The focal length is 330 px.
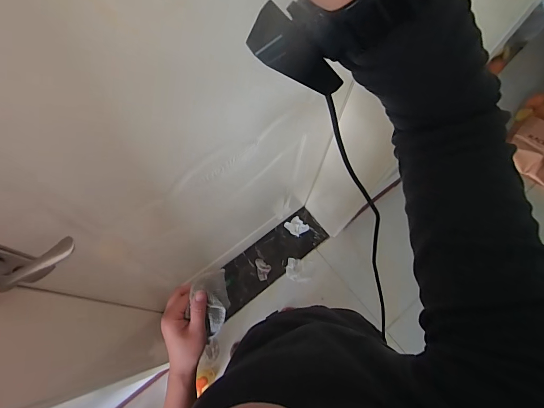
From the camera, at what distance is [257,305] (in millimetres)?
1561

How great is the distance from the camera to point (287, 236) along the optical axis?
1.591m

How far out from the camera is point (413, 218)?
0.847ft

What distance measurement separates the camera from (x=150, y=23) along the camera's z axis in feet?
1.174

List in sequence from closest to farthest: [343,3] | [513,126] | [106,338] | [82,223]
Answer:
1. [343,3]
2. [82,223]
3. [106,338]
4. [513,126]

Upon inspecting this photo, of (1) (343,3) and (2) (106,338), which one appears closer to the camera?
(1) (343,3)

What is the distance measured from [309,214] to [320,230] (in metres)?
0.093

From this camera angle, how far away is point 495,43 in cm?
51.3

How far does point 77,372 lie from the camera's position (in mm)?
663

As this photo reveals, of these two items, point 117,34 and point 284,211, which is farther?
point 284,211

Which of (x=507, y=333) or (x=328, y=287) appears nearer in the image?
(x=507, y=333)

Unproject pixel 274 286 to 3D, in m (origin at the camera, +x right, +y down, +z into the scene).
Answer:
(0.011, 0.383, 1.538)

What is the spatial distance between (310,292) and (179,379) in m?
1.142

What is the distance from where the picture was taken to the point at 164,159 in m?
0.599

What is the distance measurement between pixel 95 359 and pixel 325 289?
40.96 inches

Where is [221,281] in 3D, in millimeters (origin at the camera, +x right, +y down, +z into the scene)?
(-72, 111, 473)

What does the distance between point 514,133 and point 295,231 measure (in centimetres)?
144.7

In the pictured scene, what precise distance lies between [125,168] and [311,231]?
1141 mm

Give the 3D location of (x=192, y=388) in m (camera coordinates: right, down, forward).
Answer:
(-0.108, 0.248, 0.445)

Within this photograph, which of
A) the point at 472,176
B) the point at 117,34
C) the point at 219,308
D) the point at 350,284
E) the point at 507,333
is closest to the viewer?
the point at 507,333

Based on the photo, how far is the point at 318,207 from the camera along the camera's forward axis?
5.105 ft

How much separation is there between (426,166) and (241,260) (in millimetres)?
1354

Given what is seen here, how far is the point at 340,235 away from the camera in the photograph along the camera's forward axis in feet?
4.993
